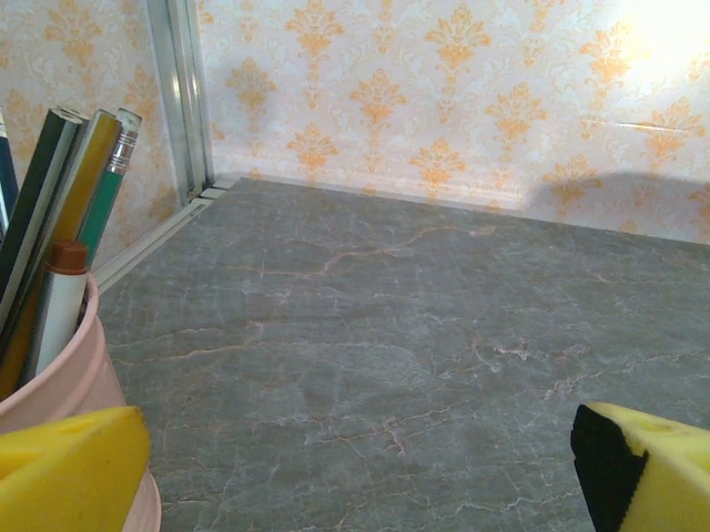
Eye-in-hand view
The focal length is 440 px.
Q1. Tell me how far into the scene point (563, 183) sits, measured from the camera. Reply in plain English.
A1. The photo places point (563, 183) at a depth of 46.1 centimetres.

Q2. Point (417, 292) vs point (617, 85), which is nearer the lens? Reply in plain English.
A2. When point (417, 292) and point (617, 85) are compared by distance to the camera, the closer is point (417, 292).

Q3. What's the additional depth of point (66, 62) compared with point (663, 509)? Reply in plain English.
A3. With point (663, 509) set to zero depth, point (66, 62) sits at 27.9 centimetres.

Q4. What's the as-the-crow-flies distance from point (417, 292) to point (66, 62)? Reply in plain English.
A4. In the real scene, point (417, 292) and point (66, 62) are separated by 33.0 centimetres, point to point.

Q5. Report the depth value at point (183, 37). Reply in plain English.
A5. The camera sees point (183, 37) at a depth of 44.8 centimetres.

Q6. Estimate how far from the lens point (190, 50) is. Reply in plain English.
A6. Point (190, 50) sits 45.8 centimetres from the camera.

